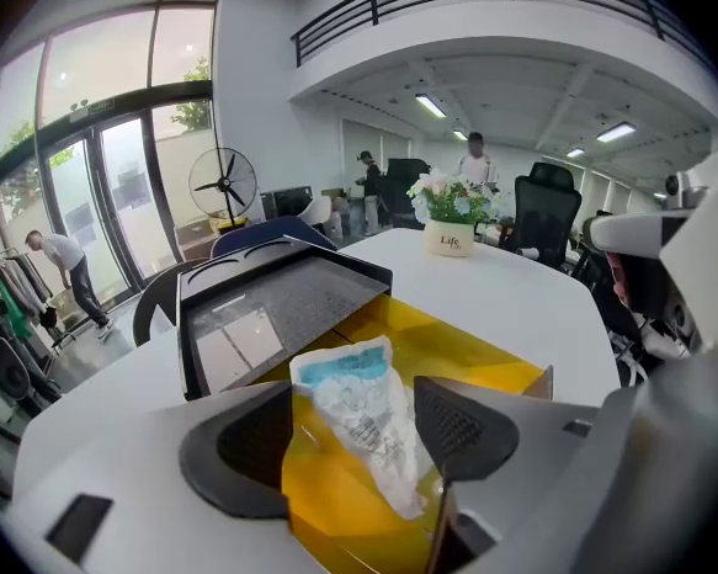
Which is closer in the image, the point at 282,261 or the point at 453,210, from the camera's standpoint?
the point at 282,261

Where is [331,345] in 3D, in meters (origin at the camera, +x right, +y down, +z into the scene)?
(-0.030, 0.066, 0.202)

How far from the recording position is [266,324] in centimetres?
16.3

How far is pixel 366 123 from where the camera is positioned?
3.482 m

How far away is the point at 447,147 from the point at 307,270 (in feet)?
21.764

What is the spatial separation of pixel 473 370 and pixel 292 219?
0.591 m

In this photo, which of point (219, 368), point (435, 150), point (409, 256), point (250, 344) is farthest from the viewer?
point (435, 150)

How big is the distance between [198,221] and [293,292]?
273.0 cm

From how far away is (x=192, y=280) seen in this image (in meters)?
0.213

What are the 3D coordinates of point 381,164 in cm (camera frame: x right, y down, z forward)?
(59.6, -326.9, 440.7)

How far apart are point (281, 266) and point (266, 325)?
0.116 m

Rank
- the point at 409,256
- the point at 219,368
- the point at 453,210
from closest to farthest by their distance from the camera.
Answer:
the point at 219,368 → the point at 453,210 → the point at 409,256

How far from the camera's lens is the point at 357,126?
3.387 m

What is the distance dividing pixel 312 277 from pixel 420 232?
473 mm

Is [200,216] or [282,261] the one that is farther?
[200,216]

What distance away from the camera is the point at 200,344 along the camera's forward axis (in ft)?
0.453

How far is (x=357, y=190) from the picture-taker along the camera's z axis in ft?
12.796

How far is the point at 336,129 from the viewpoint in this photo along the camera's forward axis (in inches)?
120.17

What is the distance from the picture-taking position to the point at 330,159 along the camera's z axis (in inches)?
127.83

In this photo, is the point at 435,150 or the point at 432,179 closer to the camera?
the point at 432,179

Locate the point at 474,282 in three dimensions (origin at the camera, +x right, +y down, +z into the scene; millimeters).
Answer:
(218, -9, 316)

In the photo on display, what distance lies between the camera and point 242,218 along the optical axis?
7.518ft

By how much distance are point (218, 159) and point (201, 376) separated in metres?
3.230
